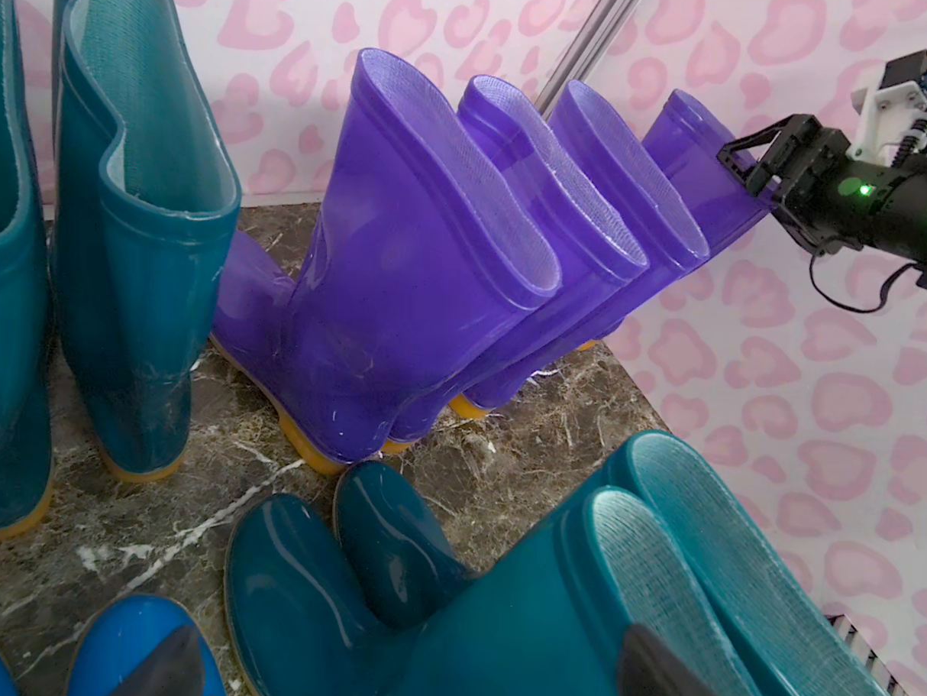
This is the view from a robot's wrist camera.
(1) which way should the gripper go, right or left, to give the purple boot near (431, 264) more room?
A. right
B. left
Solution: B
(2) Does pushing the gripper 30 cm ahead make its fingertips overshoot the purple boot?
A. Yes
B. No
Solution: A
